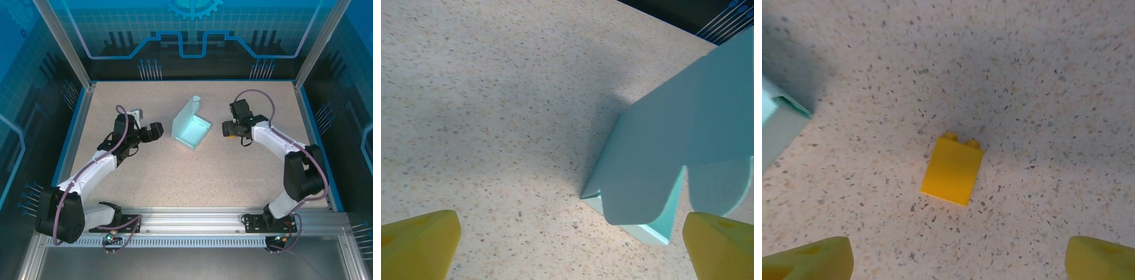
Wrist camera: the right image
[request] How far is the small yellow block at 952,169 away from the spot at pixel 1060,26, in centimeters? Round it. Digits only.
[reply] 14
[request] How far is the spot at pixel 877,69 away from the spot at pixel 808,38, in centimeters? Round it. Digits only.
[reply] 6
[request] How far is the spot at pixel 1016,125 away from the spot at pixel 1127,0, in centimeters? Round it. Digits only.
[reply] 13
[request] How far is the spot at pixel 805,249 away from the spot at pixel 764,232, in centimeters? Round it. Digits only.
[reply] 13
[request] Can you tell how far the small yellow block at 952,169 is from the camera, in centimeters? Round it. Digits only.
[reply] 18
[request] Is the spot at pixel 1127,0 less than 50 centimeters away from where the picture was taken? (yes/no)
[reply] yes
